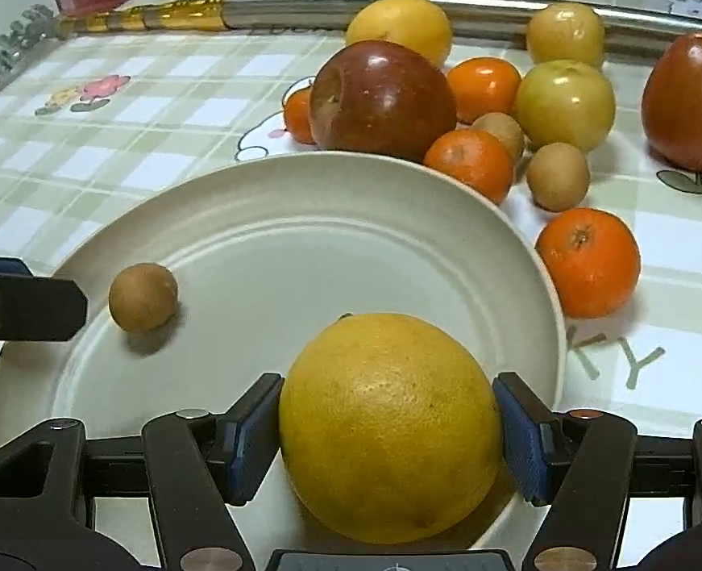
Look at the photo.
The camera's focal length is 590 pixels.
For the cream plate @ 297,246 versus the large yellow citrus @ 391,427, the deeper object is the cream plate.
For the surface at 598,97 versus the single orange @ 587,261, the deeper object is the surface at 598,97.
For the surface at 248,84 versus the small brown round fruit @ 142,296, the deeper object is the surface at 248,84.
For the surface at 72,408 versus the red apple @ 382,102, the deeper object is the red apple @ 382,102.
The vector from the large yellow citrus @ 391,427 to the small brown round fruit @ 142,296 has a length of 13.7 centimetres.
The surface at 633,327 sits 19.9 centimetres from the camera.
